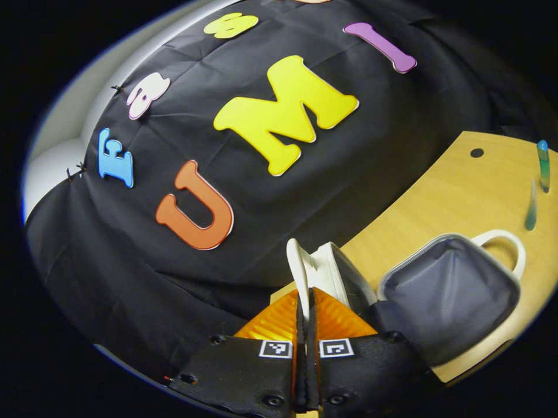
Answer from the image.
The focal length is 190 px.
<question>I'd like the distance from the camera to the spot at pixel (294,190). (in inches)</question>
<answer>Maybe 21.4 in.</answer>
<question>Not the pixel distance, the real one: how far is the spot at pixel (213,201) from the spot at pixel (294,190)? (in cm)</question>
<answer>approx 26.5 cm</answer>
